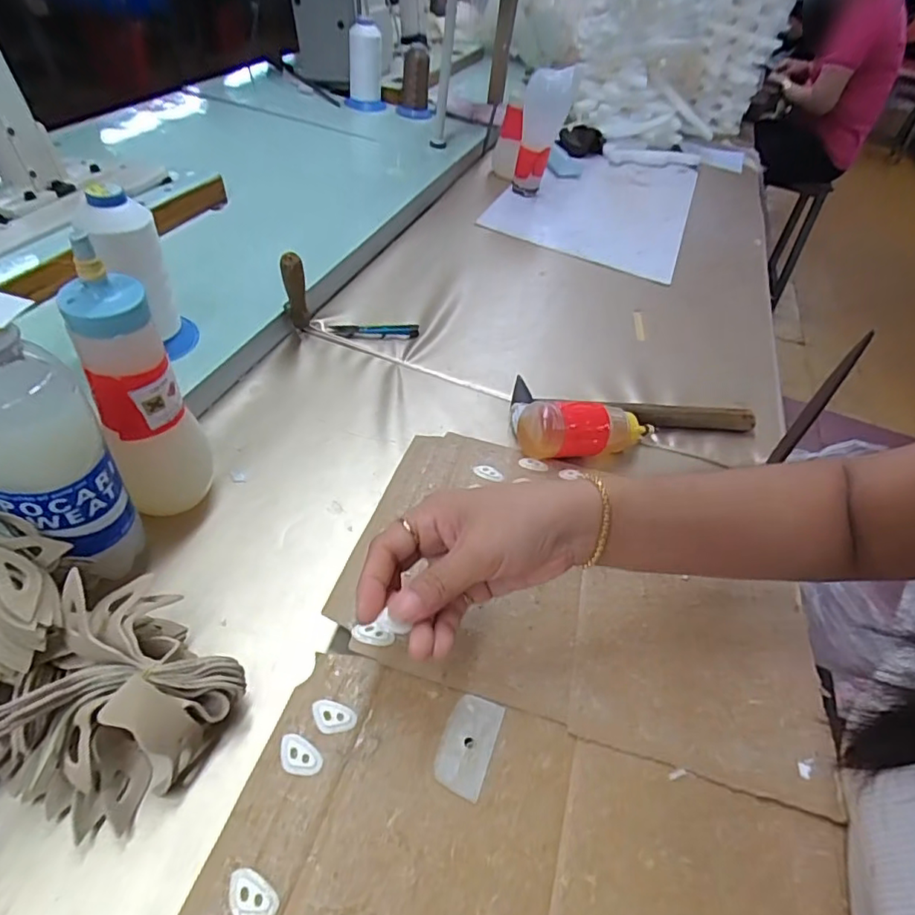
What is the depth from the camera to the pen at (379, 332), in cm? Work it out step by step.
Opposite edges: (330, 331), (419, 331)
Real span across the line of sight ≈ 9.9 cm
Span in pixels = 419 - 330 = 89 px
Focal length ≈ 570 px
Depth = focal length · real span / span in pixels = 570 · 9.9 / 89 = 63.4 cm
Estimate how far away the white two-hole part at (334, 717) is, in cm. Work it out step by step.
Opposite edges: (312, 716), (357, 716)
Real span across the line of sight ≈ 2.5 cm
Span in pixels = 357 - 312 = 45 px
Depth = focal length · real span / span in pixels = 570 · 2.5 / 45 = 31.7 cm
